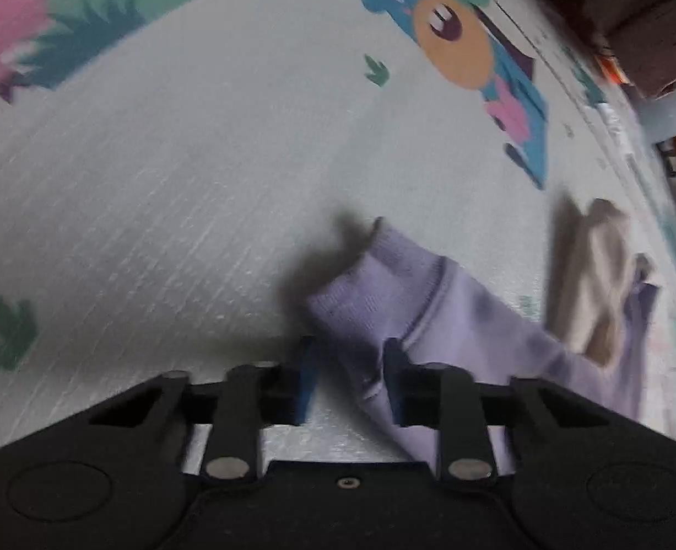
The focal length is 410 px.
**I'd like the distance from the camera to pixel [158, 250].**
About 14.3 centimeters.

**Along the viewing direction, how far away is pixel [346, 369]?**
Looks like 17.1 centimeters.

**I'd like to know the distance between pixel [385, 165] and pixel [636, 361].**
Around 35.3 centimeters, point to point.

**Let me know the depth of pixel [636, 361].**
Estimated at 34.6 centimeters.

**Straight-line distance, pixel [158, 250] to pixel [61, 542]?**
Roughly 11.7 centimeters.

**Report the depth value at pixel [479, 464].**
Roughly 6.2 centimeters.

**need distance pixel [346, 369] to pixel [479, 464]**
It comes to 11.1 centimeters.

